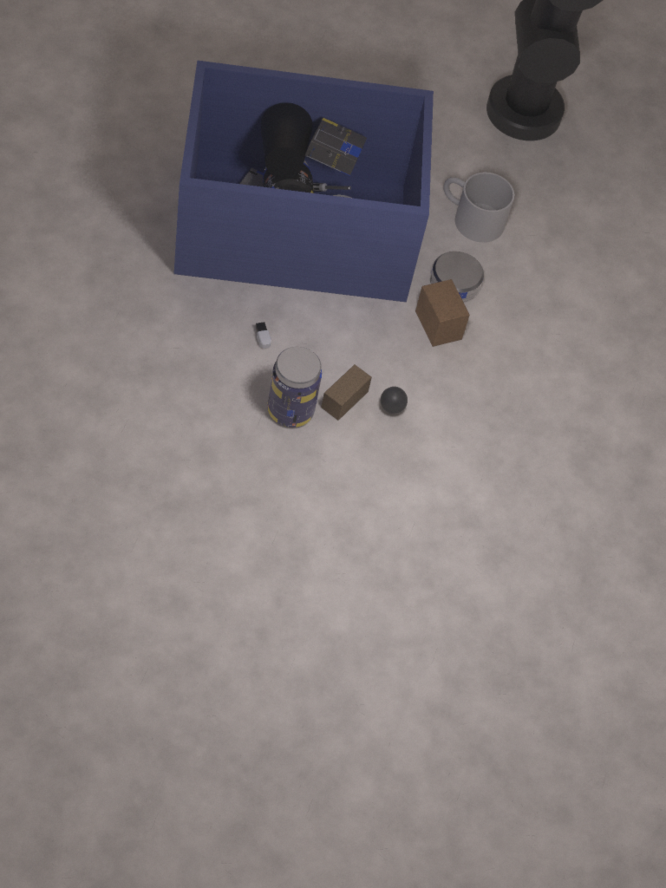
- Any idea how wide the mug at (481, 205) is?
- 0.3 ft
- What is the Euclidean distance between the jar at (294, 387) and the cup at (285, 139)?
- 1.4 ft
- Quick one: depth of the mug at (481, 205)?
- 9.1 ft
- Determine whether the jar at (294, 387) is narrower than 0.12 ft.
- no
